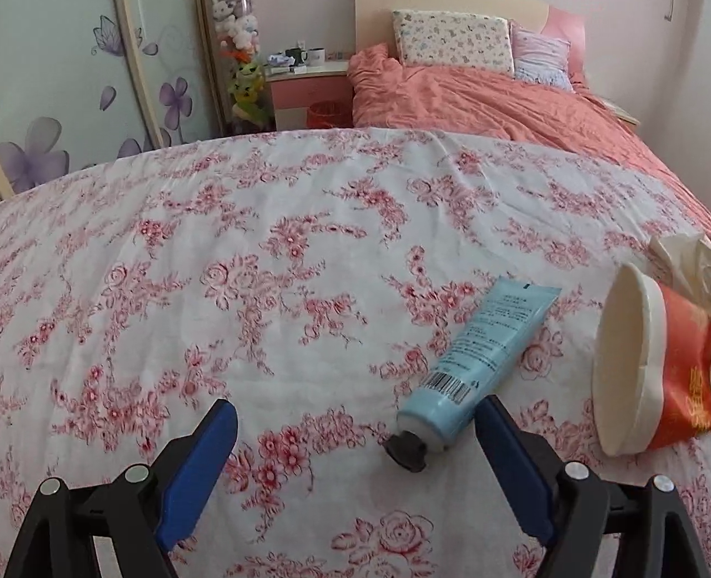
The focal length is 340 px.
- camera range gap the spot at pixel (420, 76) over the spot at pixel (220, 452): 103.5cm
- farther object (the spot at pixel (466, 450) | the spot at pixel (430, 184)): the spot at pixel (430, 184)
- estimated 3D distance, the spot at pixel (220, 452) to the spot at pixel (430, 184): 19.5cm
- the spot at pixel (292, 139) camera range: 26.8cm
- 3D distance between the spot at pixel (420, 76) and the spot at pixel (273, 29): 83.3cm
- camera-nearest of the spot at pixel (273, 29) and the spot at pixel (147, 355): the spot at pixel (147, 355)
